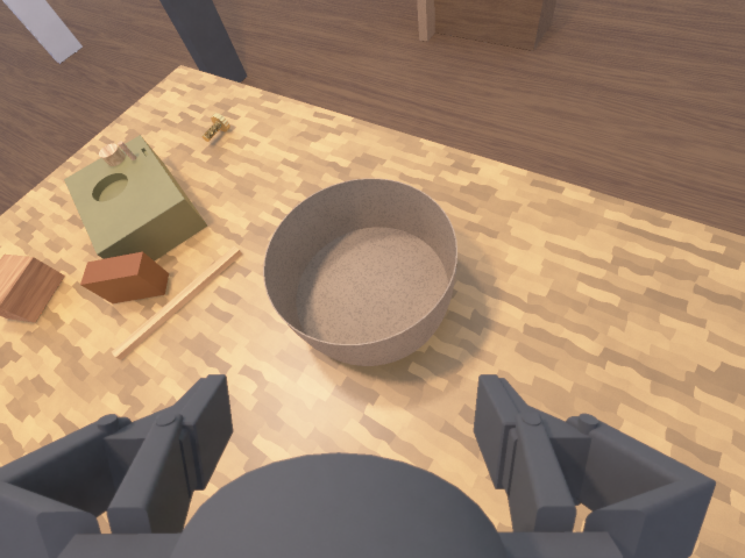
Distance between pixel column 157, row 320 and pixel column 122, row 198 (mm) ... 169
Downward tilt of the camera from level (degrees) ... 59
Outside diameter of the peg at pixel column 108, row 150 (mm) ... 25
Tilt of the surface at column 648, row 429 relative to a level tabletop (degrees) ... 0
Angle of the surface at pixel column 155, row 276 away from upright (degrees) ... 0
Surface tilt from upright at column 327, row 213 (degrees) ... 3
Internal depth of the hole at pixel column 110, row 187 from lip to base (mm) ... 12
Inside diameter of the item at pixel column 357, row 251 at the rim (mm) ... 179
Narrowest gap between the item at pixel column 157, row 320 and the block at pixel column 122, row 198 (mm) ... 66
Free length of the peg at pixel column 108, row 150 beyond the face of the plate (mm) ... 16
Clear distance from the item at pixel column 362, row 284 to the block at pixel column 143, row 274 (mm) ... 164
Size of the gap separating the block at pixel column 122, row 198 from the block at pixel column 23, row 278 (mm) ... 70
